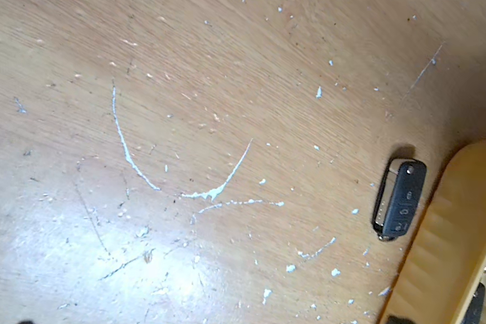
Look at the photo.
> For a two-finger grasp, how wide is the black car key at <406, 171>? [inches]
1.4
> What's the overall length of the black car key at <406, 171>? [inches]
2.7
